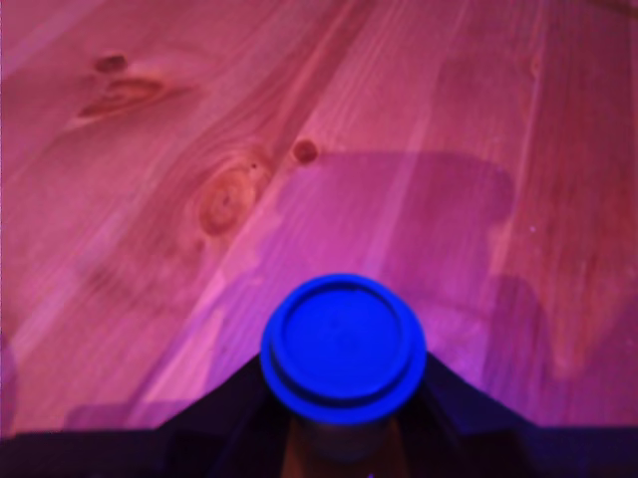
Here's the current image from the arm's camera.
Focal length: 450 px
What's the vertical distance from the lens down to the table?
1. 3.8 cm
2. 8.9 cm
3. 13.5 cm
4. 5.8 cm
3.

